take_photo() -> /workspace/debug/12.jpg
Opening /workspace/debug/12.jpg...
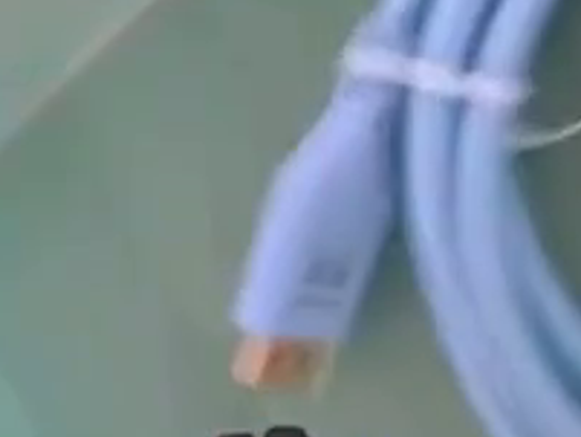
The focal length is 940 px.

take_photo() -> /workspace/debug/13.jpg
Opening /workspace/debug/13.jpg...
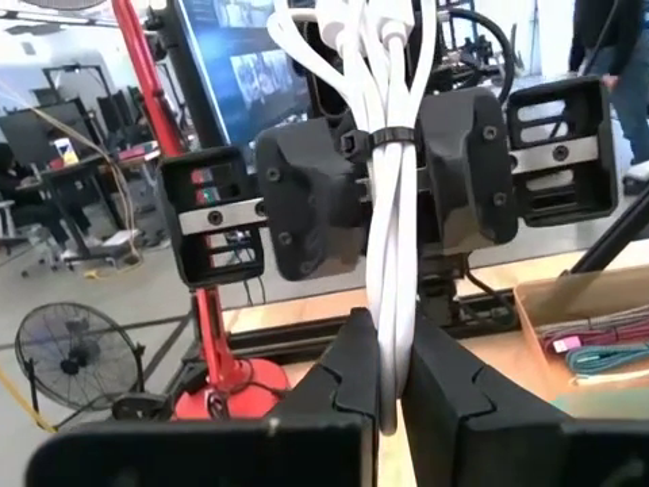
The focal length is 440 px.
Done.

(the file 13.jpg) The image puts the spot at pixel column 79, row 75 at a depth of 4862 millimeters.
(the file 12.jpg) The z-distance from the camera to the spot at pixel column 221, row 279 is 161 millimeters.
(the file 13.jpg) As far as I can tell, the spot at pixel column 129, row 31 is 440 millimeters from the camera.
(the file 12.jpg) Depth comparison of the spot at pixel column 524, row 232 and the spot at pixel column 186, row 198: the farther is the spot at pixel column 186, row 198.
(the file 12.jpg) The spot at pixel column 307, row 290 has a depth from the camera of 142 millimeters.
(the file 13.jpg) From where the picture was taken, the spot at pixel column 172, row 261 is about 3939 millimeters away.
